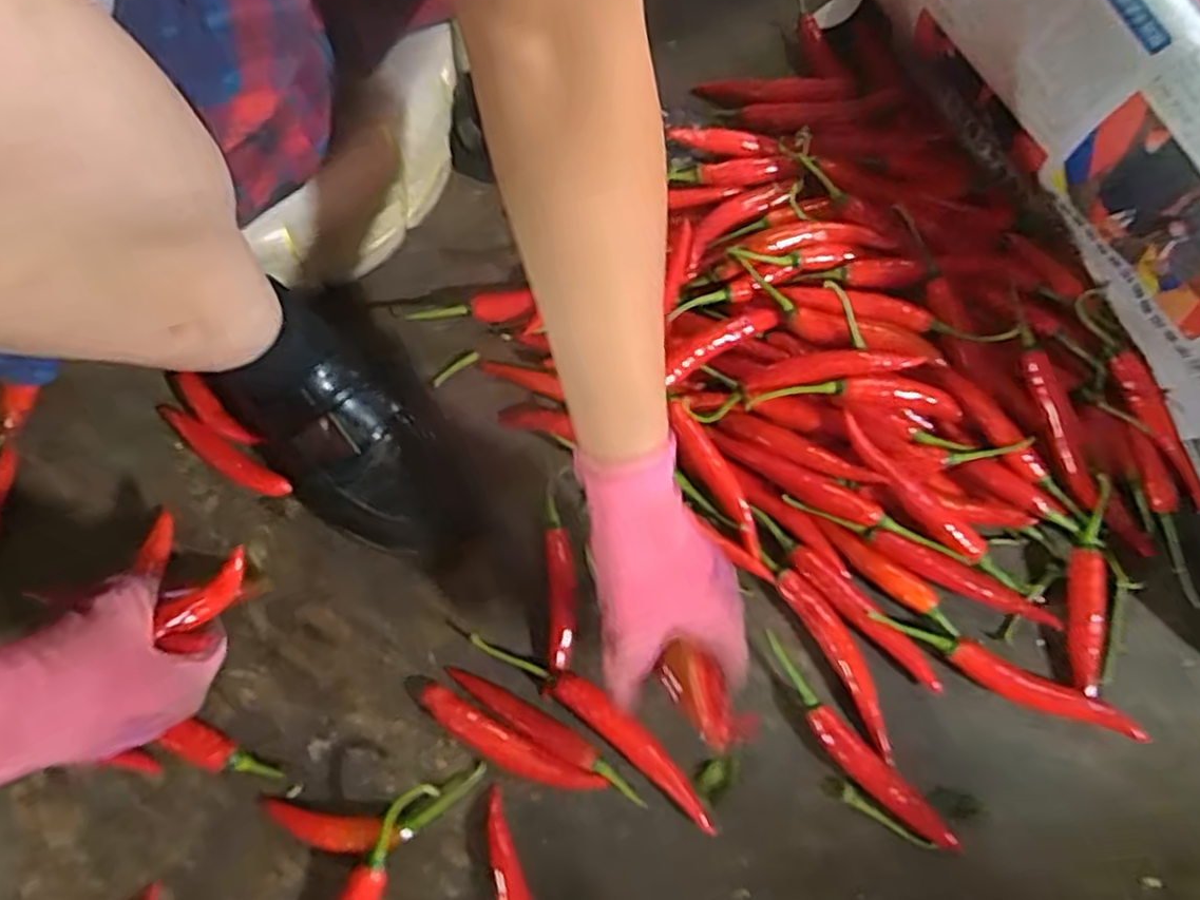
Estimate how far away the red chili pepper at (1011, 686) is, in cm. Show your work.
Edge pixels: (875, 616), (1144, 741)
Actual size: about 18.7 cm
Apparent size = sqrt((1144 - 875)^2 + (741 - 616)^2) = 297 px
Focal length: about 760 px
Distance from the camera = focal length * actual size / apparent size = 760 * 18.7 / 297 = 47.9 cm
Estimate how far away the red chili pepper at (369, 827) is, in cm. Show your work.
Edge pixels: (264, 808), (486, 771)
Actual size: about 13.3 cm
Apparent size = sqrt((486 - 264)^2 + (808 - 771)^2) = 225 px
Distance from the camera = focal length * actual size / apparent size = 760 * 13.3 / 225 = 44.9 cm
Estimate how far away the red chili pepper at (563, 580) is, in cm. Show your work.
Edge pixels: (553, 495), (557, 671)
Actual size: about 11.5 cm
Apparent size = sqrt((557 - 553)^2 + (671 - 495)^2) = 176 px
Distance from the camera = focal length * actual size / apparent size = 760 * 11.5 / 176 = 49.7 cm
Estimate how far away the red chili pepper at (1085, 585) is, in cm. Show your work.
Edge pixels: (1098, 479), (1096, 696)
Actual size: about 14.1 cm
Apparent size = sqrt((1098 - 1096)^2 + (696 - 479)^2) = 217 px
Distance from the camera = focal length * actual size / apparent size = 760 * 14.1 / 217 = 49.4 cm
